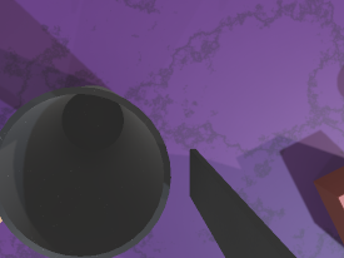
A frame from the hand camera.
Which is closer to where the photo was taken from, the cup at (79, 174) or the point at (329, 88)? the cup at (79, 174)
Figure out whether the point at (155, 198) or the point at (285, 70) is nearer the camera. the point at (155, 198)
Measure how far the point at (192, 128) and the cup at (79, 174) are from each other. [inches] 3.9 in
